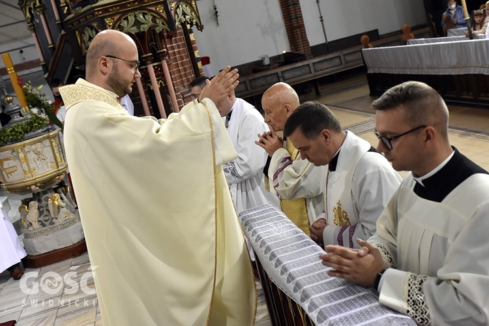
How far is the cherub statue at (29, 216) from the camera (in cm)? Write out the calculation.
Edge pixels: (33, 200), (33, 229)
Actual span ~ 33.5 cm
Span in pixels = 229 - 200 = 29 px
Focal length ~ 510 px
Depth = focal length * actual span / span in pixels = 510 * 33.5 / 29 = 589.1 cm
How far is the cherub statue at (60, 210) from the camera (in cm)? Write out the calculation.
Edge pixels: (52, 194), (65, 221)
Actual span ~ 34.9 cm
Span in pixels = sqrt((65 - 52)**2 + (221 - 194)**2) = 30 px
Depth = focal length * actual span / span in pixels = 510 * 34.9 / 30 = 593.3 cm
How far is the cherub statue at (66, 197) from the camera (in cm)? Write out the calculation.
Edge pixels: (60, 188), (74, 208)
Actual span ~ 30.6 cm
Span in pixels = sqrt((74 - 60)**2 + (208 - 188)**2) = 24 px
Depth = focal length * actual span / span in pixels = 510 * 30.6 / 24 = 650.2 cm
